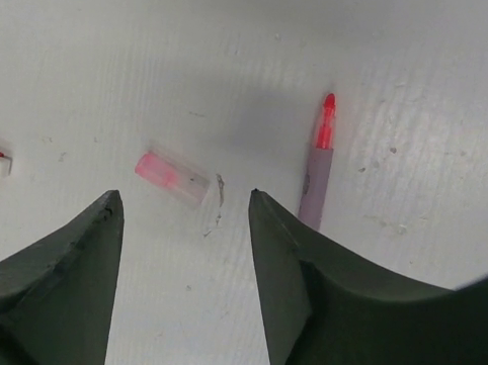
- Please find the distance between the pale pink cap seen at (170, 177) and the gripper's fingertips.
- 83 mm in a straight line.
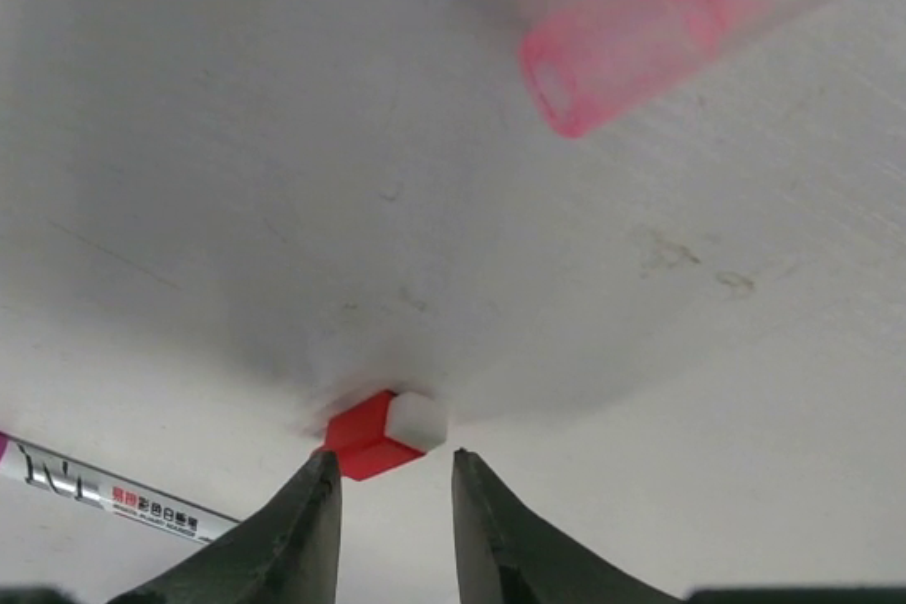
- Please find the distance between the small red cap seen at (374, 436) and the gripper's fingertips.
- 8 mm in a straight line.
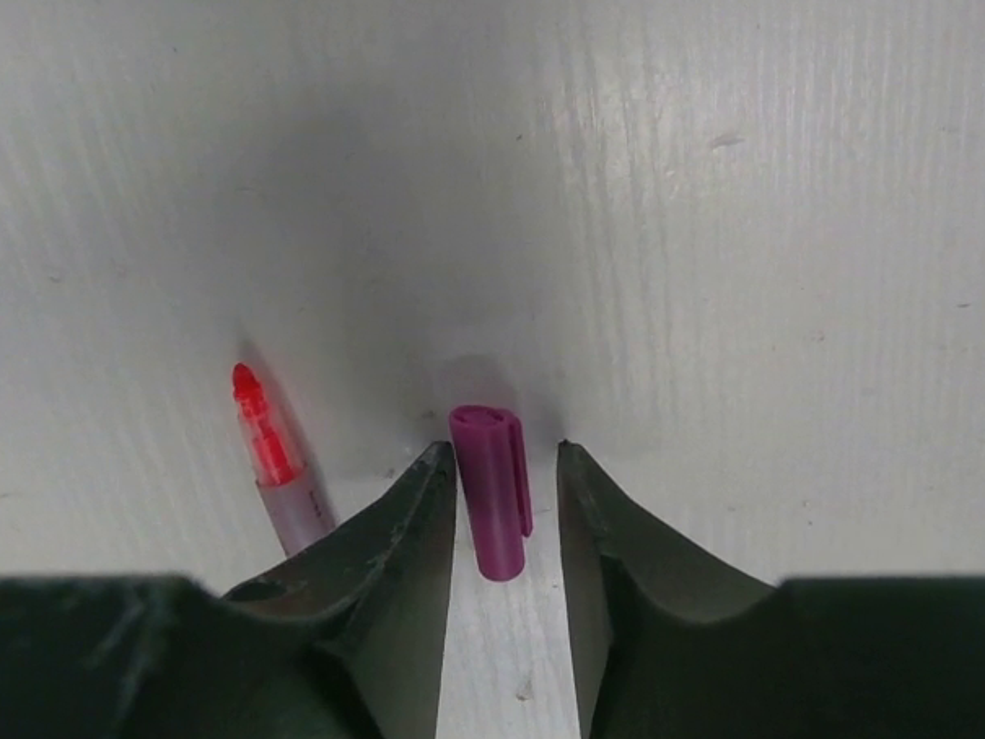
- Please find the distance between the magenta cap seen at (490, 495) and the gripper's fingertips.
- 9 mm in a straight line.
